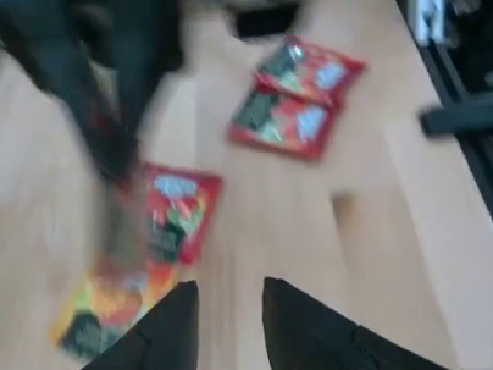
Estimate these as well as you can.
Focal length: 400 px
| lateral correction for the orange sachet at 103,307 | left |
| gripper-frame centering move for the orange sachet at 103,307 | left: 6.8 cm / down: 8.6 cm |
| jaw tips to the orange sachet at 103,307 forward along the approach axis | 12.7 cm |
